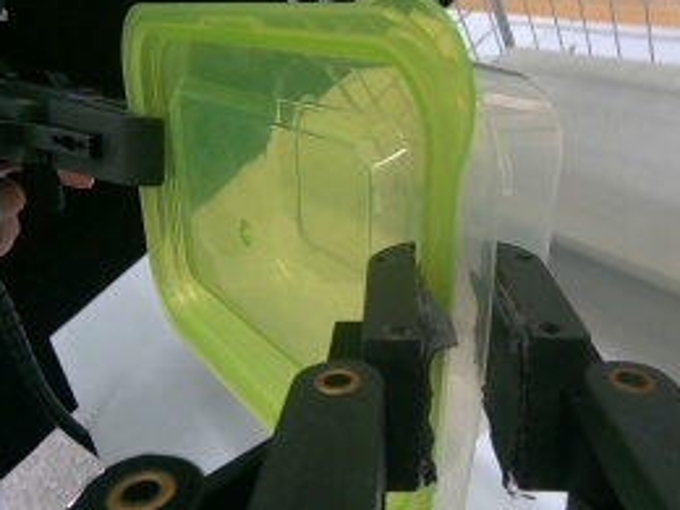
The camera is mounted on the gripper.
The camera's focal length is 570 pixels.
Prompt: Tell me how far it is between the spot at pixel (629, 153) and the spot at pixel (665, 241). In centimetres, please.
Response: Roughly 7 cm.

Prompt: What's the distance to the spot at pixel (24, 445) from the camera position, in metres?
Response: Roughly 1.27 m from the viewpoint.

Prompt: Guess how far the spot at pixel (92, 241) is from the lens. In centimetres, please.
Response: The spot at pixel (92, 241) sits about 117 cm away.

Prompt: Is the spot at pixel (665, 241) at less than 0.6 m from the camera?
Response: yep

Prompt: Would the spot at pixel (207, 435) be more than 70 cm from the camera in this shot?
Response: nope

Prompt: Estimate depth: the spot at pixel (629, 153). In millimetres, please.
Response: Approximately 323 mm.

